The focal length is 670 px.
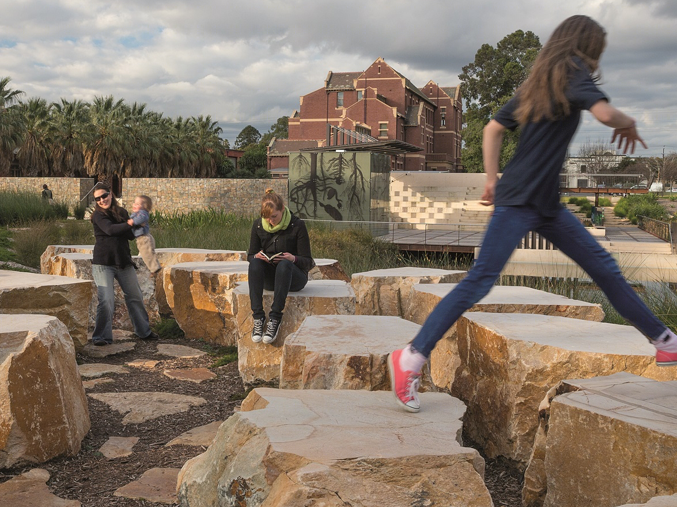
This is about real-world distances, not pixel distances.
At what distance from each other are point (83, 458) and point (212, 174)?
2288 inches

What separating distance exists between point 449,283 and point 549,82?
140 inches

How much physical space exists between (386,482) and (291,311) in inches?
126

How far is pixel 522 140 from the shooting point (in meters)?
2.87

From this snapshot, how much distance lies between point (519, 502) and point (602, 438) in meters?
0.78

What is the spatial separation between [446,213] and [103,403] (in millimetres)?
22228

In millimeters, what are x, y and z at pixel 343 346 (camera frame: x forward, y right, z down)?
(3634, 19, 493)

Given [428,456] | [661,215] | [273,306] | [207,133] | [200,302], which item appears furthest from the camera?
[207,133]

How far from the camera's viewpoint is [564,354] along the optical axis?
3.30 meters

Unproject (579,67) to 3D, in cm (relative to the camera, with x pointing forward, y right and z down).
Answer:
(274, 96, -75)

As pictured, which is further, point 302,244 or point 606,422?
point 302,244

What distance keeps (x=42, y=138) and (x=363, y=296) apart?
1702 inches

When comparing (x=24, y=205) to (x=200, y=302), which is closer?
(x=200, y=302)

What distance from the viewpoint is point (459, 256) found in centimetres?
1519

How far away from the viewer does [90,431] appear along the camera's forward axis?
3843 mm

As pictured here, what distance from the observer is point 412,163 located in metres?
59.5

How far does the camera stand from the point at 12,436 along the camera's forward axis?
3232 mm

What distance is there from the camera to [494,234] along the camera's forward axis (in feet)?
9.16

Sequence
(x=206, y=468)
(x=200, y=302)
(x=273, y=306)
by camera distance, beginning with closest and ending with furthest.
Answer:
(x=206, y=468) < (x=273, y=306) < (x=200, y=302)

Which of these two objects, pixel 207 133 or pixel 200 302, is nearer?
pixel 200 302

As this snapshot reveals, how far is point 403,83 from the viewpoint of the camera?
184 feet

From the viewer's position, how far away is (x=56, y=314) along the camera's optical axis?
524cm

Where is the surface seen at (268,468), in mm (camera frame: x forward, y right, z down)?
(2161, -225, 682)
